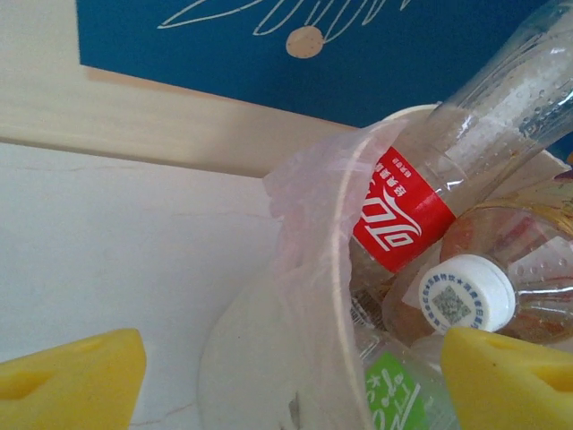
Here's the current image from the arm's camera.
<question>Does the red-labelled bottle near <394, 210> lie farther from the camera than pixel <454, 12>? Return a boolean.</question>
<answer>false</answer>
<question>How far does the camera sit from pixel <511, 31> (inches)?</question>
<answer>13.7 inches or so.</answer>
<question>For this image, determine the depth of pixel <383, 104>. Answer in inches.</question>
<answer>Pixel <383, 104> sits about 16.4 inches away.</answer>
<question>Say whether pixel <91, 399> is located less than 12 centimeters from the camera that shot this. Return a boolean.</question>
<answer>true</answer>
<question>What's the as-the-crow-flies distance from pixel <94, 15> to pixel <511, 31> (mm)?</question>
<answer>Looks like 386 millimeters.</answer>
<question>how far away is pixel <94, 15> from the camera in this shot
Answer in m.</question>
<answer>Looks like 0.282 meters.</answer>
